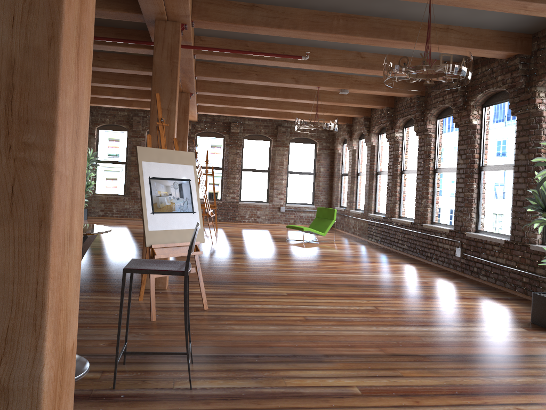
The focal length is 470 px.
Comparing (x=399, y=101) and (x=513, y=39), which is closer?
(x=513, y=39)

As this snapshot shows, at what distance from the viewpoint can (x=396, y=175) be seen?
409 inches

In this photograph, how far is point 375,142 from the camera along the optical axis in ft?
38.7

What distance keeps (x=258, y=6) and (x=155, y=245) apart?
3.07 meters

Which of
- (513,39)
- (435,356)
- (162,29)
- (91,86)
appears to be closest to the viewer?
(435,356)

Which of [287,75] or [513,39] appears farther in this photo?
[287,75]

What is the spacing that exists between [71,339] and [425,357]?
10.1 ft

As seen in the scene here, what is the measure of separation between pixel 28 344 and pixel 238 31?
5215 mm

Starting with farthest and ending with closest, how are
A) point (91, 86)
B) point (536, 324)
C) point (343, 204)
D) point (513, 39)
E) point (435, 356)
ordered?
1. point (343, 204)
2. point (91, 86)
3. point (513, 39)
4. point (536, 324)
5. point (435, 356)

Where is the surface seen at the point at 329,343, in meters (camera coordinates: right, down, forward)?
(0.46, 1.31, 3.86)

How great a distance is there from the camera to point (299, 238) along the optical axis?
452 inches

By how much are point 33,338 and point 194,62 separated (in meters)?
7.34

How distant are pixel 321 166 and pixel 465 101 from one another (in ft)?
25.6

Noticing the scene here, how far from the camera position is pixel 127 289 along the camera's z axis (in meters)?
5.34

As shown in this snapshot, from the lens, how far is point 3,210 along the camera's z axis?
41.7 inches

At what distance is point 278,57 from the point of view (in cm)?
646

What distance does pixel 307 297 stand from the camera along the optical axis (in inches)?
213

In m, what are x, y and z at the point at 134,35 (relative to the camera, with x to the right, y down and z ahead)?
(-1.99, -2.12, 6.78)

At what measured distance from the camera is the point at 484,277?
6901 mm

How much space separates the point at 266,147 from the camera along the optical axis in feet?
49.6

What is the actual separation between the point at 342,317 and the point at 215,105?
780 centimetres

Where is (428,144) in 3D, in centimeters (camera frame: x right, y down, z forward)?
(295, -73, 895)

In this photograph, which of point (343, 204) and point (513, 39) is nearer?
point (513, 39)
